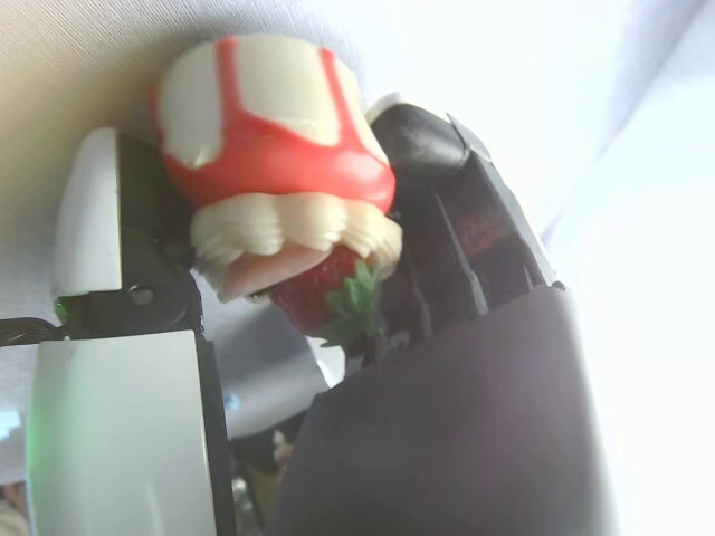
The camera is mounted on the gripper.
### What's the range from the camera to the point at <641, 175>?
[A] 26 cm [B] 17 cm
[A] 26 cm

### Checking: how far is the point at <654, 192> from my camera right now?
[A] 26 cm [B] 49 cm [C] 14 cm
[A] 26 cm

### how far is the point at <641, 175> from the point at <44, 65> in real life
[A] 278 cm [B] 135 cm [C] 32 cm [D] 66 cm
[C] 32 cm

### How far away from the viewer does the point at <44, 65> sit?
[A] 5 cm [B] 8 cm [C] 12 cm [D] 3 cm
[B] 8 cm

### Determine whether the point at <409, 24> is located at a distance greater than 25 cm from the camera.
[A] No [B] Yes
[A] No

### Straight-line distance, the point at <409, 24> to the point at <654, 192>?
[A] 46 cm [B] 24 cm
[B] 24 cm

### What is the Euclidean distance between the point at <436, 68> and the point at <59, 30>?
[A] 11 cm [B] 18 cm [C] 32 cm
[A] 11 cm

